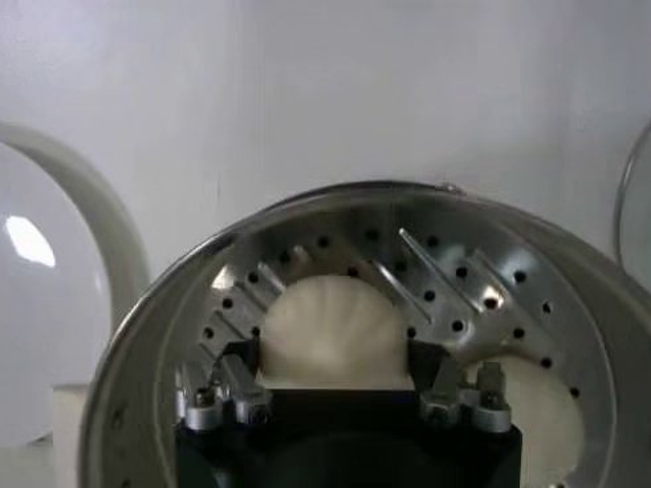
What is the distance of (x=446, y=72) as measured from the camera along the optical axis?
1.254 feet

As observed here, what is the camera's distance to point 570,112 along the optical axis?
383 mm

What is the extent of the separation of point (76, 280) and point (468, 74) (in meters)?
0.406

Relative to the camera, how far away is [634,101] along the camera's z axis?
38.0cm

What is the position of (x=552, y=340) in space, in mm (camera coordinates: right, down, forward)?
(131, 56, 256)

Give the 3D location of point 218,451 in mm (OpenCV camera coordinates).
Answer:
(-33, 63, 132)

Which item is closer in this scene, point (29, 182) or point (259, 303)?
point (259, 303)

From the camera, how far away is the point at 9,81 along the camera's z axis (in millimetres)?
395

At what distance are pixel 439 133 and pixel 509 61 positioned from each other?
0.270 feet

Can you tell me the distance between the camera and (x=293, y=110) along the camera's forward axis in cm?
39.1

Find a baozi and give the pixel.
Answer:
(330, 329)

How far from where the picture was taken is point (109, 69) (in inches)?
15.37

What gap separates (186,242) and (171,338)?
16.4 cm

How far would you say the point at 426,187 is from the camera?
179 millimetres

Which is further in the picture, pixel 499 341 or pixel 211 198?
pixel 211 198

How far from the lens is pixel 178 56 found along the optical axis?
1.269 feet

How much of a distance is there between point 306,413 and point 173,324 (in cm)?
13.8

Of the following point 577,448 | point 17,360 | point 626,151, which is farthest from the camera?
point 17,360
